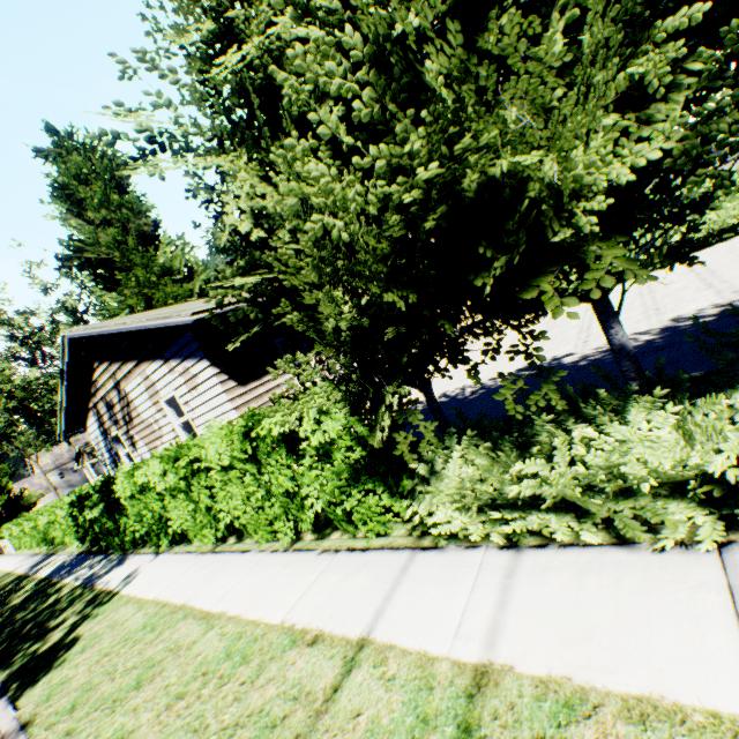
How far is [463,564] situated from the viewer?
12.0 ft

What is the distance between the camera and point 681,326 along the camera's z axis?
6.89 meters

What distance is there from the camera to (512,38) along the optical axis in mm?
1664

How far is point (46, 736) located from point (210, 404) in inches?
235

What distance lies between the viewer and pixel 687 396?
10.1ft

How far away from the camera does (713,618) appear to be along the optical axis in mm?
2215

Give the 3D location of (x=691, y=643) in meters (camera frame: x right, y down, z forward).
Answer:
(1.87, 1.59, 2.15)

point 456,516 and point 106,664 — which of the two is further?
point 106,664

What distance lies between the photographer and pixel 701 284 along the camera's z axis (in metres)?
8.64

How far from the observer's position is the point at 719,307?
269 inches

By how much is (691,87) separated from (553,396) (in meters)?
1.95

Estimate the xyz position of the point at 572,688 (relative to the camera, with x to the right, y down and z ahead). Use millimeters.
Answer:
(1217, 1917, 2219)

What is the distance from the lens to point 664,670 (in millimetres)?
2094

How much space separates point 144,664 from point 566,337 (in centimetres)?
1079

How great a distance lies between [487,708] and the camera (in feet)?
7.68

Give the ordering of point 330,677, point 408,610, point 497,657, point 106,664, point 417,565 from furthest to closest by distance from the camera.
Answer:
point 106,664 → point 417,565 → point 408,610 → point 330,677 → point 497,657

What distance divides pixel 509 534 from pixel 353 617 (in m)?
1.78

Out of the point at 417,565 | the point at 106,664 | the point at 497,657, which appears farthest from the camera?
the point at 106,664

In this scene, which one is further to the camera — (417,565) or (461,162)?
(417,565)

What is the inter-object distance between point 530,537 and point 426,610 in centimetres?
119

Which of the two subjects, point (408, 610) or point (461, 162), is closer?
point (461, 162)

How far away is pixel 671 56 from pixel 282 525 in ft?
21.1

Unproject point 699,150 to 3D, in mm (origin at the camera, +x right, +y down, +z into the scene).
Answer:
(1686, -1119, 1890)
